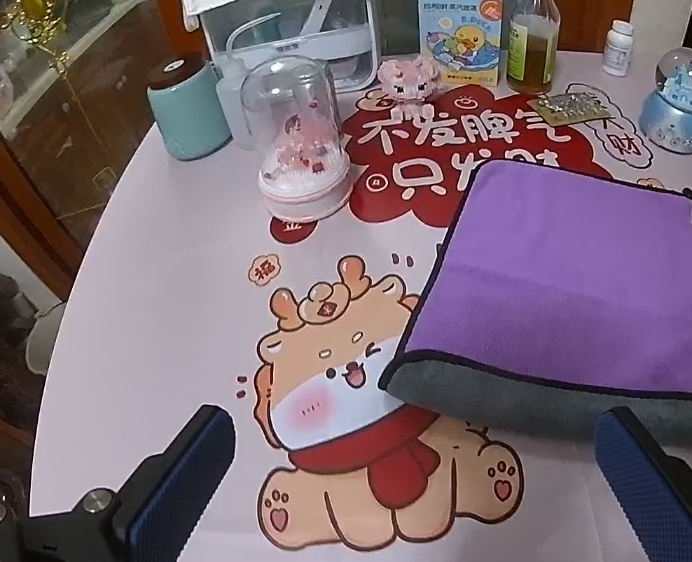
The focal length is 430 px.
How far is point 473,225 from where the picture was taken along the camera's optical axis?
0.431 metres

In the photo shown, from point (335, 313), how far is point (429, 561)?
0.233 m

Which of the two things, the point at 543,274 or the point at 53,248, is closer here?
the point at 543,274

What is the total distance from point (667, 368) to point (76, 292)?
66.7 centimetres

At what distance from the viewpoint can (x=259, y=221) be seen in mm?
491

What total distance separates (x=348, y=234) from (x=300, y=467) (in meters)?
0.243

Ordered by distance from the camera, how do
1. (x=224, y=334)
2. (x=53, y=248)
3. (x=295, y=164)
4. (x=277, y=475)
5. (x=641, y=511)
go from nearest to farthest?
(x=641, y=511)
(x=277, y=475)
(x=224, y=334)
(x=295, y=164)
(x=53, y=248)

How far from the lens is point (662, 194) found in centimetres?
41.3

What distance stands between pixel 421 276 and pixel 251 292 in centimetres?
17.2

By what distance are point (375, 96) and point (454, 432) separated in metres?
0.503

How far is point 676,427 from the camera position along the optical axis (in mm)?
254

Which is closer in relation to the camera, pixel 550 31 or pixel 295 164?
pixel 295 164

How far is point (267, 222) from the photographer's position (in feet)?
1.599

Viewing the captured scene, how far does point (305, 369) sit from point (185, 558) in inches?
7.94

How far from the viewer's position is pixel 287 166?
1.476 ft

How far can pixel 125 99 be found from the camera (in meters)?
0.839

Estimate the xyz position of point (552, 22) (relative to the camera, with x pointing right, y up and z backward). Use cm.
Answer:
(27.5, 36.9, -47.7)

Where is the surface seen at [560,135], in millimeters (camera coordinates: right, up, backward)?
(285, 201, -509)

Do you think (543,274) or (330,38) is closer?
(543,274)

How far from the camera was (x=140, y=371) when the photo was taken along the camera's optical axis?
401mm

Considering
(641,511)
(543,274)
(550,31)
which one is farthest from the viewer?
(550,31)

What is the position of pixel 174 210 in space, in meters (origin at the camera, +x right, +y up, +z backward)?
(-0.229, 0.092, -0.535)

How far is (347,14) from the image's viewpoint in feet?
1.743
